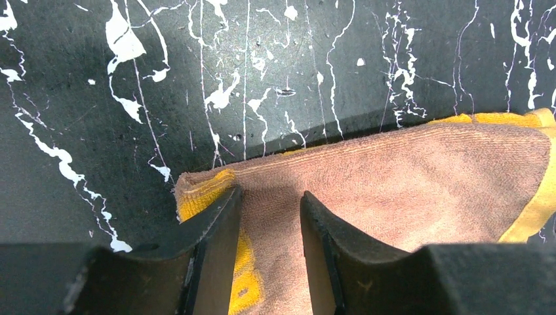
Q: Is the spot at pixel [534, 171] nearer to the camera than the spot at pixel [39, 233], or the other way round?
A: spot at pixel [39, 233]
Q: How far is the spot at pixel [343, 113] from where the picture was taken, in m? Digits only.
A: 0.167
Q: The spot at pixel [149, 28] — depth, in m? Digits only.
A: 0.125
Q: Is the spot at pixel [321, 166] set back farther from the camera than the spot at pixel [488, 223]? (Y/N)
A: N
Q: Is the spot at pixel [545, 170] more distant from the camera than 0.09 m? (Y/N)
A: Y
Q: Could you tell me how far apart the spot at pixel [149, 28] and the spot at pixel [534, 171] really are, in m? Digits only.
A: 0.220
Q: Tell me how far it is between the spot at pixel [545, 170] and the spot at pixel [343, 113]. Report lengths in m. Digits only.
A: 0.120
